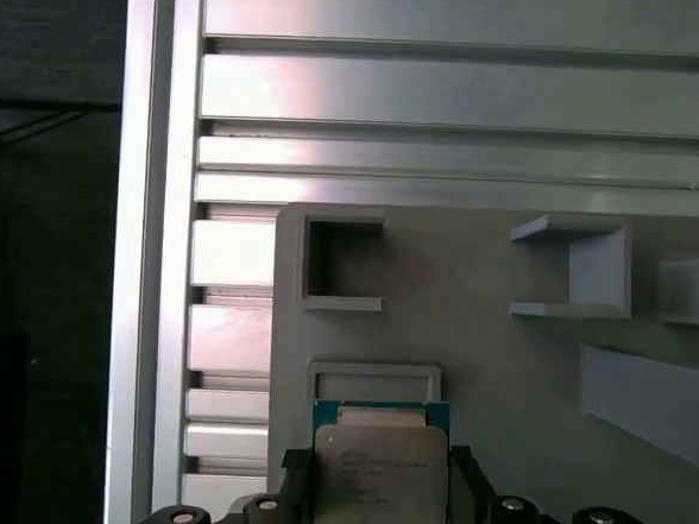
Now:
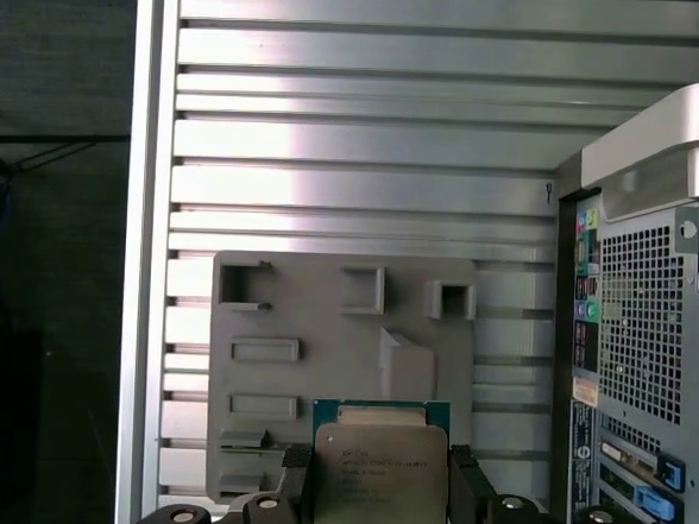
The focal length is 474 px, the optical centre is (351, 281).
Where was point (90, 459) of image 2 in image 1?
[82, 484]
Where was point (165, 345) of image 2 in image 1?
[187, 373]
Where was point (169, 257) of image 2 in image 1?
[194, 216]
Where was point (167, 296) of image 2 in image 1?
[190, 285]
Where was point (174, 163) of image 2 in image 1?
[203, 50]
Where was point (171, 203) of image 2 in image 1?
[199, 121]
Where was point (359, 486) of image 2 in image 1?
moved
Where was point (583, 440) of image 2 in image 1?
out of view
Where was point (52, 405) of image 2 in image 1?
[37, 422]
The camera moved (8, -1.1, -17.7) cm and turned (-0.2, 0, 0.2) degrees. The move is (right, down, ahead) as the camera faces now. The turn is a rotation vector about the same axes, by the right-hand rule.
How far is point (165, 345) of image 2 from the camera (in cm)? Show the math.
Match in image 1: (187, 373)
Lens distortion: small
Without the rotation = (187, 373) rotated by (0.2, 0, -0.2) degrees = (187, 372)
Parallax in y = 372 - 345 = 27 px
Pixels from centre = 372 - 281 = 91 px
Depth = (focal length × move down - pixels from centre × move ahead) / parallax = (474 × (-1.1) - 91 × (-17.7)) / 27 = (-521.4 - (-1610.7)) / 27 = 1089.3 / 27 = 40.3 cm
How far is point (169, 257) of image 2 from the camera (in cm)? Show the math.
Match in image 1: (194, 216)
Lens distortion: small
Without the rotation = (194, 216) rotated by (0.2, 0, -0.2) degrees = (194, 215)
Parallax in y = 215 - 257 = -42 px
Pixels from centre = 215 - 281 = -66 px
Depth = (focal length × move down - pixels from centre × move ahead) / parallax = (474 × (-1.1) - (-66) × (-17.7)) / (-42) = (-521.4 - 1168.2) / (-42) = -1689.6 / (-42) = 40.2 cm
